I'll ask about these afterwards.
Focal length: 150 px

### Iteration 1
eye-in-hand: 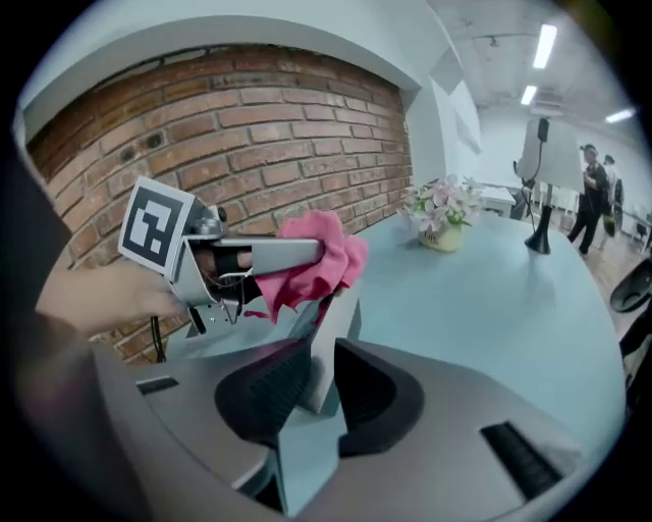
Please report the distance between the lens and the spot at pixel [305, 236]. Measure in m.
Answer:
~0.159 m.
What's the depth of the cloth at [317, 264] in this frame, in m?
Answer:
~0.148 m.
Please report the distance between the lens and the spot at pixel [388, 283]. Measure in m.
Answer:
~0.310 m.

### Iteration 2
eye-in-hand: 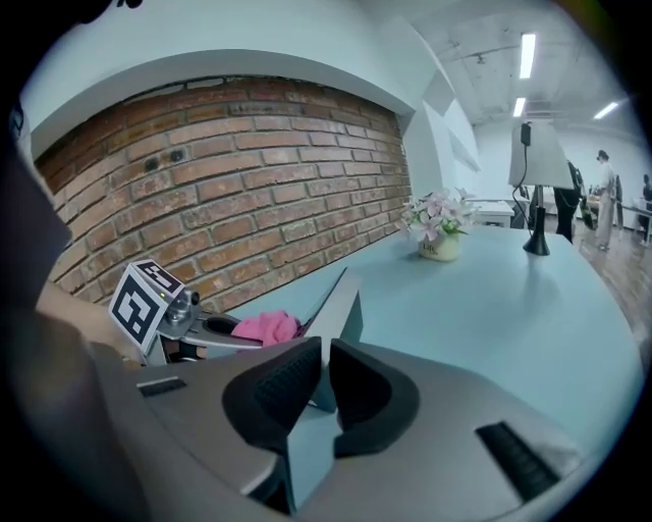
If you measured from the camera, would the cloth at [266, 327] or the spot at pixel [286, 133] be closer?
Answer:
The cloth at [266, 327].
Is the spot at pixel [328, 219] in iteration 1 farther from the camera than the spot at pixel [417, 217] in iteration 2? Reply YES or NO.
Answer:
NO.
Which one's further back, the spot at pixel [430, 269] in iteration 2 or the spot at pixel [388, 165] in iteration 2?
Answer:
The spot at pixel [388, 165] in iteration 2.
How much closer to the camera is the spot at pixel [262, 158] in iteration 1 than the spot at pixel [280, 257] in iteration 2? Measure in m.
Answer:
0.114 m.
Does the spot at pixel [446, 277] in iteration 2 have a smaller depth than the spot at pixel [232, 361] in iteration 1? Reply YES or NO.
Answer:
NO.
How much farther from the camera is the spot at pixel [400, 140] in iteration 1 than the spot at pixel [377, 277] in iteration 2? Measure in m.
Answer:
0.245 m.
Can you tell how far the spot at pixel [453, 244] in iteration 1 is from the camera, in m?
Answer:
~0.329 m.
